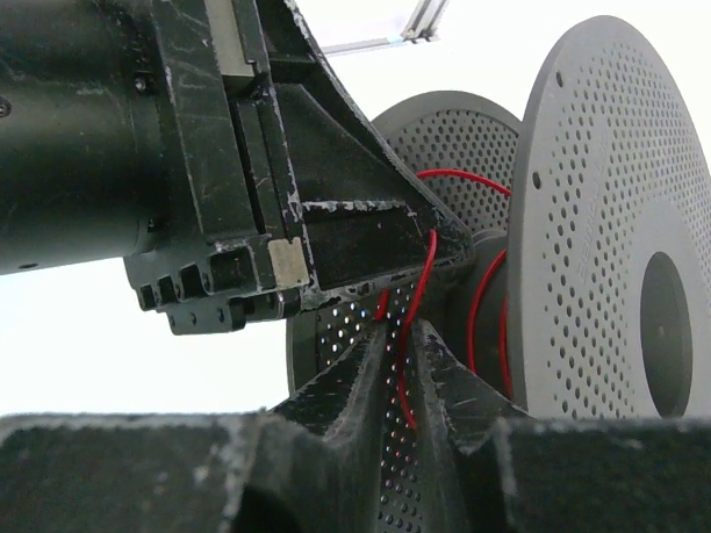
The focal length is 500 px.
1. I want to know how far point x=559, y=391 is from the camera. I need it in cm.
10.0
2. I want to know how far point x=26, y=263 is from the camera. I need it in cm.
10.3
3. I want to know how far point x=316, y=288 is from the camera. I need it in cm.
11.5
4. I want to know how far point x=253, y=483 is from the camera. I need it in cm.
3.3
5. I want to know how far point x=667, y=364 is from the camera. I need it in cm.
15.4
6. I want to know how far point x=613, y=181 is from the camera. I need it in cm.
12.6
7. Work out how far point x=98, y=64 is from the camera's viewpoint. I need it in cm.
9.5
